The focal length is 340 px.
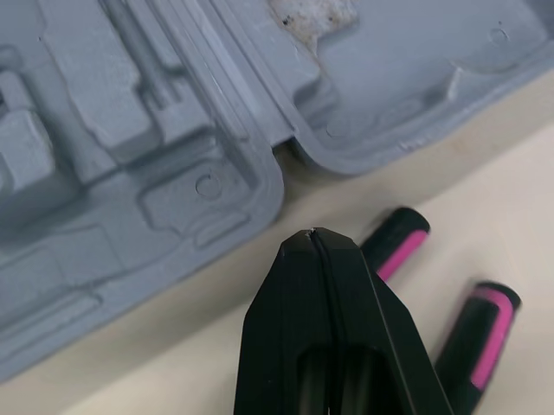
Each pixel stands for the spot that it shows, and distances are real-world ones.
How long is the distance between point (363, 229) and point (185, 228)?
0.056 meters

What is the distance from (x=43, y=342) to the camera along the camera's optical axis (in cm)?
9.4

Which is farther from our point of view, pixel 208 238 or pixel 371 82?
pixel 371 82

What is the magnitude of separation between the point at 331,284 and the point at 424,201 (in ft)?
0.212

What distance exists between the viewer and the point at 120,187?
0.342 ft

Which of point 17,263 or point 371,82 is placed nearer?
point 17,263

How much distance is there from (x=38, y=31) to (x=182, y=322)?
0.335 ft

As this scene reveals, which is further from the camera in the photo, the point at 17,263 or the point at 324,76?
the point at 324,76

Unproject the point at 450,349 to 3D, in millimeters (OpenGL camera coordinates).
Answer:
(51, -42, -101)

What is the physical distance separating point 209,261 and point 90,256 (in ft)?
0.119

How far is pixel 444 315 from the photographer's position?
106 millimetres

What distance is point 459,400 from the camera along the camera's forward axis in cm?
9.3

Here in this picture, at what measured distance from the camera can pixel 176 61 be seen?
0.337 feet

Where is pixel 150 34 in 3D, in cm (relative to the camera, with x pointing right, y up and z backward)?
(-4.1, 5.5, -10.8)

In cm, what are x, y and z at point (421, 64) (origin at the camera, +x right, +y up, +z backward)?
(5.3, 5.3, -12.5)

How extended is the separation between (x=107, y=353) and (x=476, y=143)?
0.452 ft

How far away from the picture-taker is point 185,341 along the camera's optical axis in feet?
0.324

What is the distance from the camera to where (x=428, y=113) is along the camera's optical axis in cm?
11.5

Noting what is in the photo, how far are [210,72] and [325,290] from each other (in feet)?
0.244

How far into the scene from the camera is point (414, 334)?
2.39 inches

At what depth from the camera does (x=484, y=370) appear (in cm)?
9.6
